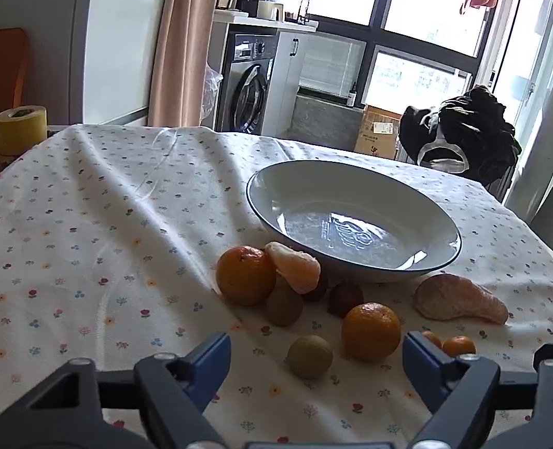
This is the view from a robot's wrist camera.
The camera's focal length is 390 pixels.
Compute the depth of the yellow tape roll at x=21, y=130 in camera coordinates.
43.0 centimeters.
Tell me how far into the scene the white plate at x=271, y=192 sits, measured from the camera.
38.5 centimeters.
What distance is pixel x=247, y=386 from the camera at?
20.9 centimeters.
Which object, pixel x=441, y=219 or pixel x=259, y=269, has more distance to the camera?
Pixel x=441, y=219.
